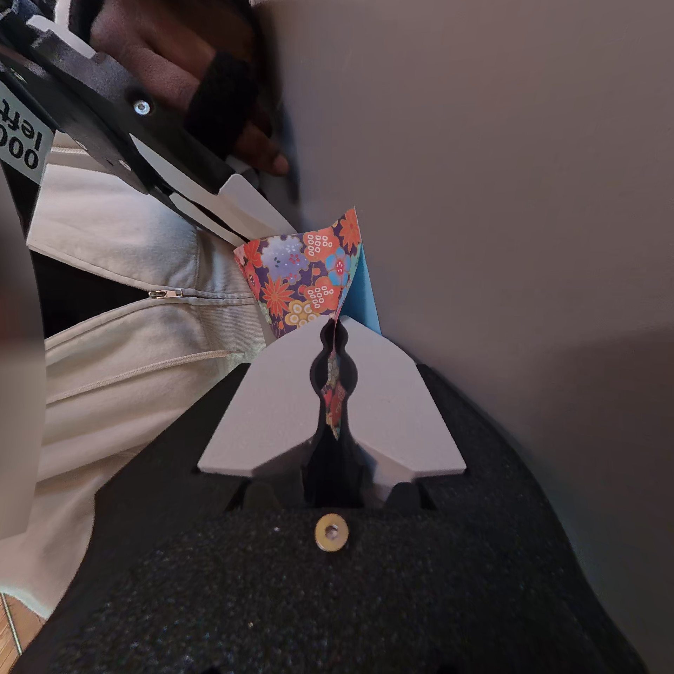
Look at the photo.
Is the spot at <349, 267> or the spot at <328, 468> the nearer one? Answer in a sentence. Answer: The spot at <349, 267> sits closer.
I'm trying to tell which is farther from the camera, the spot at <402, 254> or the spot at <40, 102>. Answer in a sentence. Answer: The spot at <40, 102> is deeper.
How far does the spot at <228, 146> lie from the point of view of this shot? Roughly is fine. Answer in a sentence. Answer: I'd say 13 cm.
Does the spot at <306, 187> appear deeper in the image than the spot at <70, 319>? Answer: no
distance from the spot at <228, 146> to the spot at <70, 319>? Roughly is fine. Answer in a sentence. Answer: The distance is about 25 cm.
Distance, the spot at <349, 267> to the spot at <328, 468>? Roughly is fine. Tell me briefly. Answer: approx 16 cm
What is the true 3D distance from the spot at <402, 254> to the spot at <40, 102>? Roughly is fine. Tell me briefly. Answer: Roughly 19 cm in a straight line.
